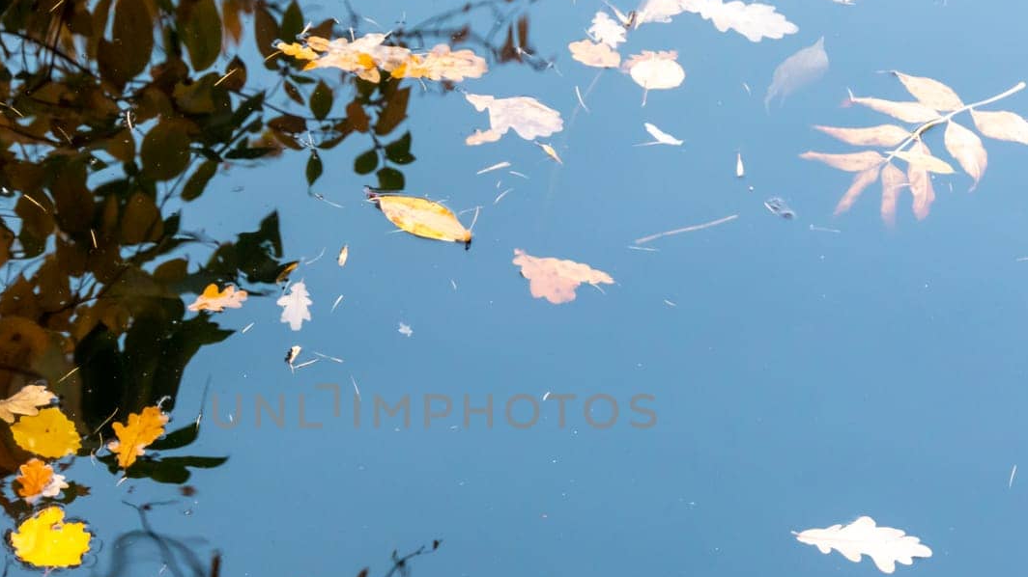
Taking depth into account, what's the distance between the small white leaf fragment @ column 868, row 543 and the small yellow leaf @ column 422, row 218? 39.7 cm
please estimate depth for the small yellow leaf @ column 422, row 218 93.6 cm
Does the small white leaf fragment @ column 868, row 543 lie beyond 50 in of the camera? no
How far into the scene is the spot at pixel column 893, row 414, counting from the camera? 91.2 cm
